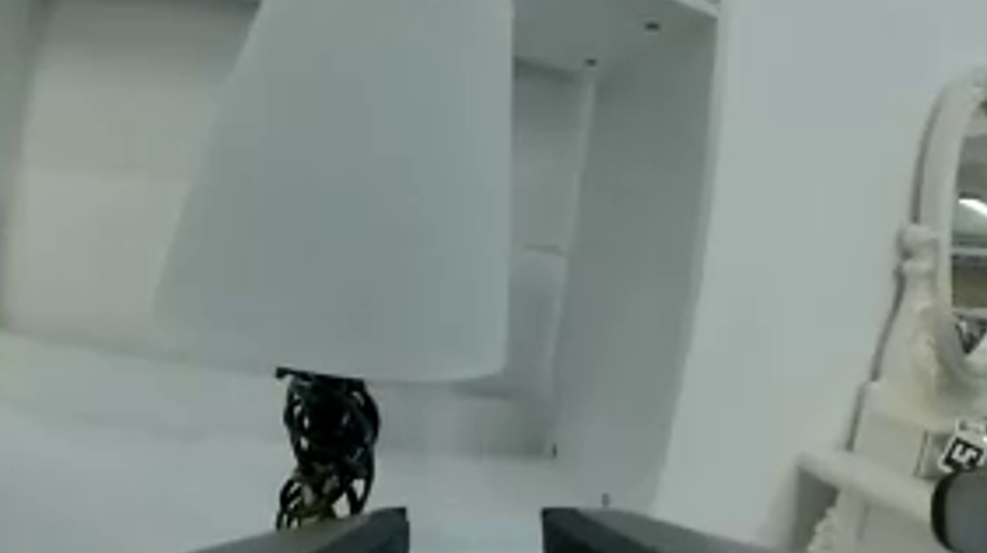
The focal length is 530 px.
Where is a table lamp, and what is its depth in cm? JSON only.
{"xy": [334, 155], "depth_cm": 17.5}
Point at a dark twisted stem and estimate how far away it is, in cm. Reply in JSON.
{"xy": [327, 446], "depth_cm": 23.4}
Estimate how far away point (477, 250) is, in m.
0.201
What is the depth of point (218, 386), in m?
0.570
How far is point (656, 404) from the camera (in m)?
0.467
